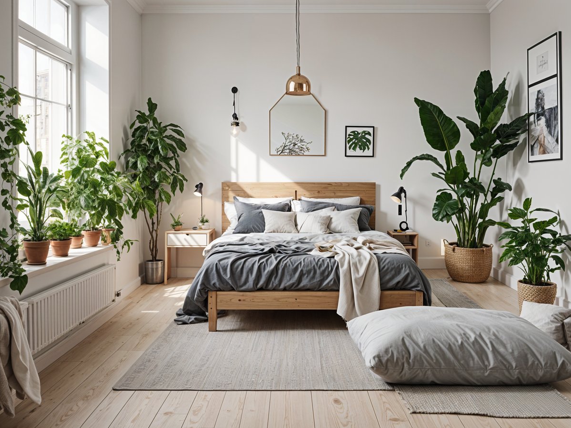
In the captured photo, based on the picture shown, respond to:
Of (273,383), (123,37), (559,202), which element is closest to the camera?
(273,383)

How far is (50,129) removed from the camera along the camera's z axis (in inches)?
154

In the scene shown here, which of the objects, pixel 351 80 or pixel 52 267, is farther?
pixel 351 80

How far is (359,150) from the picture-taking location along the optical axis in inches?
223

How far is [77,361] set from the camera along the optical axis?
3.00m

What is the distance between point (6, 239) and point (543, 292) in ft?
13.2

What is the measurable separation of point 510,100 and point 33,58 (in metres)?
4.70

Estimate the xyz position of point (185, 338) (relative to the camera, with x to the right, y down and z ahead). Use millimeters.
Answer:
(-740, 925, 3418)

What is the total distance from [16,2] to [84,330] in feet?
7.45

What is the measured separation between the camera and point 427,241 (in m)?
5.74

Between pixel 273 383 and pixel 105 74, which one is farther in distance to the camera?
pixel 105 74

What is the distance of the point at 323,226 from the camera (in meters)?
4.84

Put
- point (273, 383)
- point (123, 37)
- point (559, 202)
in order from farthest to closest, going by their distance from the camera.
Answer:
point (123, 37)
point (559, 202)
point (273, 383)

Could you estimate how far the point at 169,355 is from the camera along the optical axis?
306 centimetres

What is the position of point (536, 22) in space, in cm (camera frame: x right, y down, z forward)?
(246, -188, 450)

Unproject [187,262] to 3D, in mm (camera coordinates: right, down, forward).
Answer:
(-1205, 593, 5676)

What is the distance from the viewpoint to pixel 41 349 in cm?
285

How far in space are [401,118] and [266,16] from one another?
2.05m

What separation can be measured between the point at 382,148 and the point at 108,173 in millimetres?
3261

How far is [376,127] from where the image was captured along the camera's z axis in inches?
223

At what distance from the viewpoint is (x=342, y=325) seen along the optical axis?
3.74 meters

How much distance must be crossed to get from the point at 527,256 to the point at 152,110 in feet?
13.3
